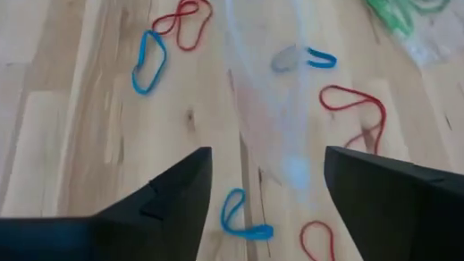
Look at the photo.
- Q: lateral offset of the hazy bag @ <430, 8> from the end effector's fingertips. I need it in centimetres. A rough figure will do. Reply in plain English.
- 24 cm to the right, more or less.
- Up or down in my own frame, to aim at the hazy bag @ <430, 8>? Reply in plain English.
- Shift up, then it points at the hazy bag @ <430, 8>.
- Is the hazy bag @ <430, 8> still farther away than 40 cm along the line the tool tip is pointing? Return a boolean.
- false
